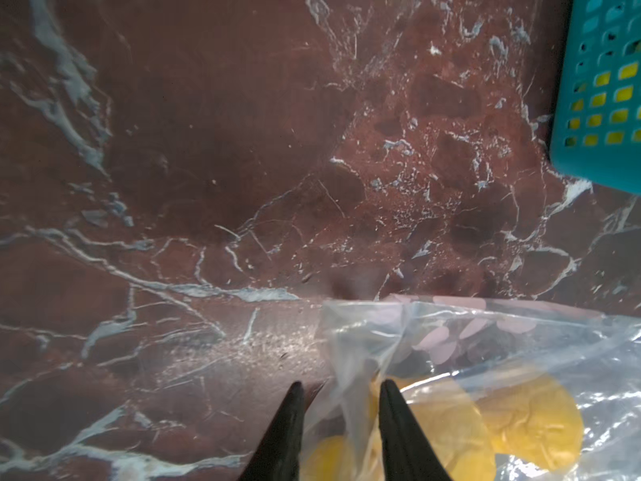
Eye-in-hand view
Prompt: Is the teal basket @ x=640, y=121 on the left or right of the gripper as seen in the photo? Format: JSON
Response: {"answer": "right"}

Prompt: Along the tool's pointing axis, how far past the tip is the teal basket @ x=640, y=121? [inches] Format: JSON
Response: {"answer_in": 3.6}

